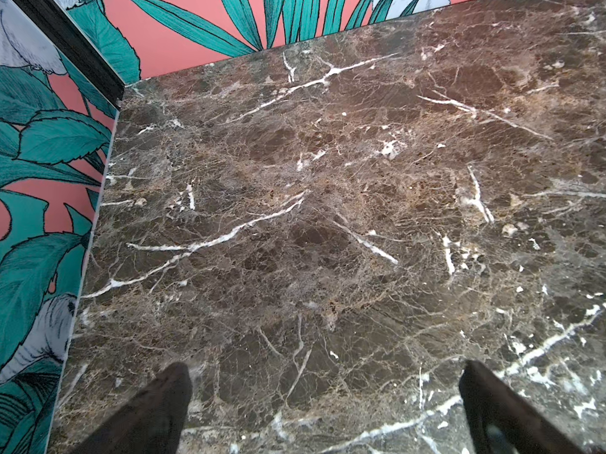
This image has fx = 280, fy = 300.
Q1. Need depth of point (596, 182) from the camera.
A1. Roughly 0.287 metres.

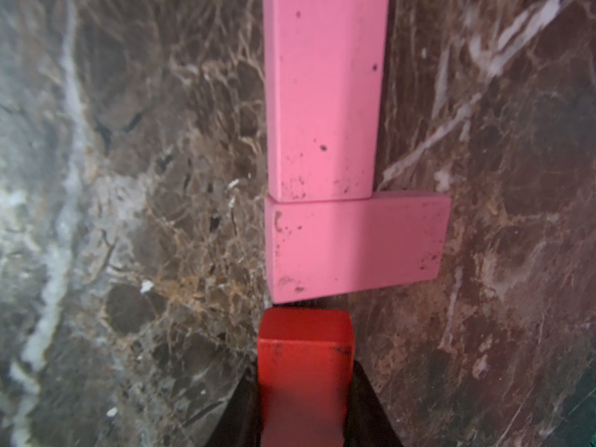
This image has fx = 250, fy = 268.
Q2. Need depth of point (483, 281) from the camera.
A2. Roughly 0.121 metres.

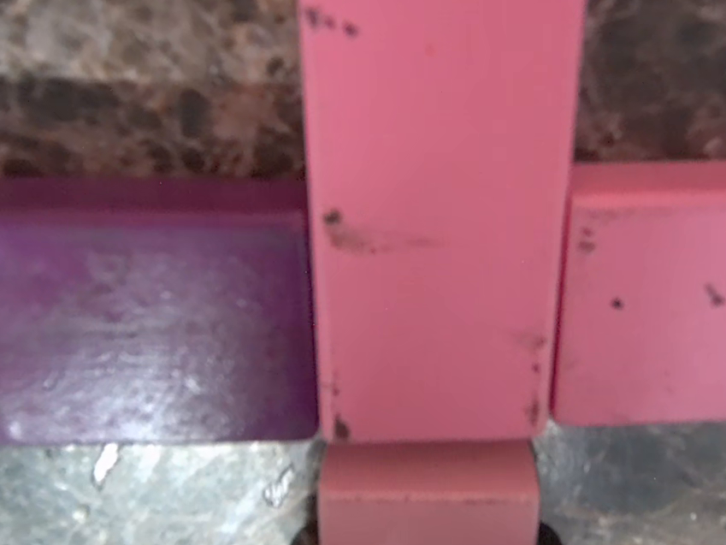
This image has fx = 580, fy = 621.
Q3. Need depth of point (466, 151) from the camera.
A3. Roughly 0.060 metres.

